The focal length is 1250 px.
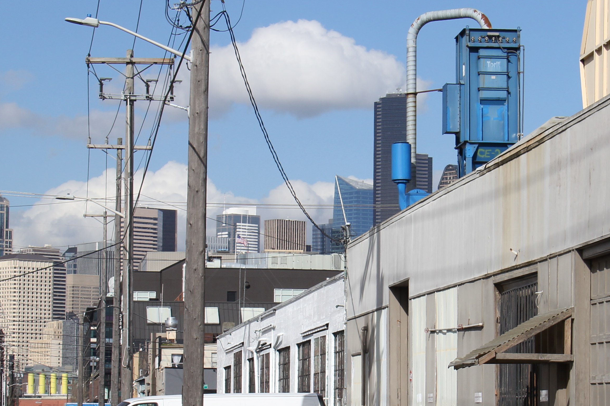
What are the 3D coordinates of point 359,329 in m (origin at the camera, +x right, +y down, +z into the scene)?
(1.54, 3.59, 35.16)

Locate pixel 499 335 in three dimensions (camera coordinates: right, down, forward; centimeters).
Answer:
(384, 261, 2446)

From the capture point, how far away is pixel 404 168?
35571 mm

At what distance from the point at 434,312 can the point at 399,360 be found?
10.2 ft

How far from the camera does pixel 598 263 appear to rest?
803 inches

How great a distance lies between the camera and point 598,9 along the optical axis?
2452 centimetres

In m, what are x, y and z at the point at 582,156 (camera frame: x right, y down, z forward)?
(4.58, -0.77, 20.57)

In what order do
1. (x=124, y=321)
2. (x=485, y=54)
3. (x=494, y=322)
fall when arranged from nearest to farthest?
(x=494, y=322) → (x=485, y=54) → (x=124, y=321)

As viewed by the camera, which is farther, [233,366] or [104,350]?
[104,350]

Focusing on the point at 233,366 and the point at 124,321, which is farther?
the point at 233,366

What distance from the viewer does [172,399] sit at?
26.4 meters

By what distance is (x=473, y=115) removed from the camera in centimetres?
3074

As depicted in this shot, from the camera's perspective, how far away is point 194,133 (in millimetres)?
22053

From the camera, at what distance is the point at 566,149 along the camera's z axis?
21.4m

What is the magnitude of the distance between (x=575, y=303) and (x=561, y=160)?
2.59m

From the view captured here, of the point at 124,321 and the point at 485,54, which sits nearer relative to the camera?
the point at 485,54

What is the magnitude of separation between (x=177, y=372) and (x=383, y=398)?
932 inches

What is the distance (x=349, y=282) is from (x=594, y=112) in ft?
57.9

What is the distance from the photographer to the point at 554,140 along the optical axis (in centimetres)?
2194

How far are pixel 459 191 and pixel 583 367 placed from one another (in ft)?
25.9

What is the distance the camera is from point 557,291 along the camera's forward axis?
21.4 metres

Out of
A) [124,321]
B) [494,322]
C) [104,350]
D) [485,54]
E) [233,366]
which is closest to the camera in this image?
[494,322]

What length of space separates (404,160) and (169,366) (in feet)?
137
